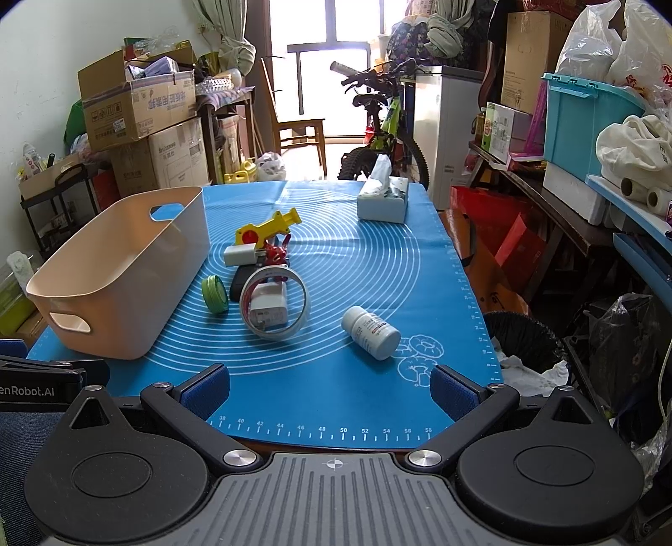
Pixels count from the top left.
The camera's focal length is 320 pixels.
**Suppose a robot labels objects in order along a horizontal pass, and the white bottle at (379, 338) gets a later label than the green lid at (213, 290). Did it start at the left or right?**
Left.

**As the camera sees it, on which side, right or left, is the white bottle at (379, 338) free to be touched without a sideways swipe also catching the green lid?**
Right.

